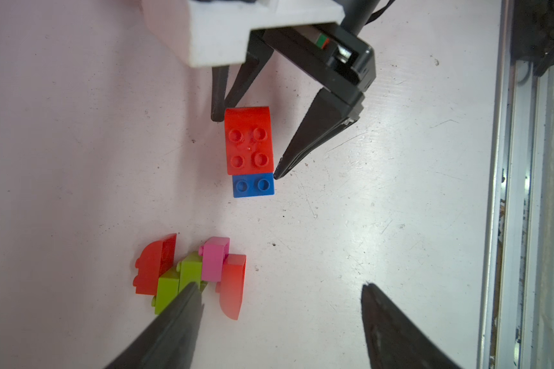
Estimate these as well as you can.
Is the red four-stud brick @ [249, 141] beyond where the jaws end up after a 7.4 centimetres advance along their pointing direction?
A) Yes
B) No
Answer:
A)
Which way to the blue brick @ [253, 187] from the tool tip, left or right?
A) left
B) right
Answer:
A)
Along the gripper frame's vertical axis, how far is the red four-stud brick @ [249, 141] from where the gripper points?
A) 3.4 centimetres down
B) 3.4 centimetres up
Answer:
B)
